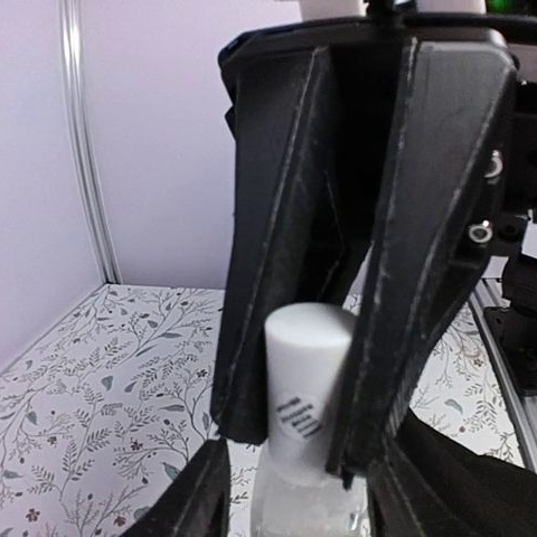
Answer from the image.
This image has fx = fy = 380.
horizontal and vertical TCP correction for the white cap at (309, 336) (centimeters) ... 0.2 right and 5.3 up
